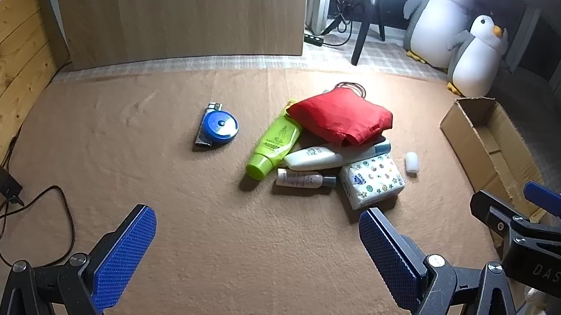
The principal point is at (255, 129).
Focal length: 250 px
pos of the blue tape measure relative to cam, x right, y down, z forward, in centimeters -> (-5.2, -1.4, 33.2)
Report x, y, z in centimeters for the green tube, relative to the camera, with axes x right, y down, z forward. -> (2.5, 0.8, 32.3)
Taking the camera as the origin, where is the white bottle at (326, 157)? Express it as x, y, z in centimeters along x right, y down, z forward. -> (8.1, 2.6, 28.2)
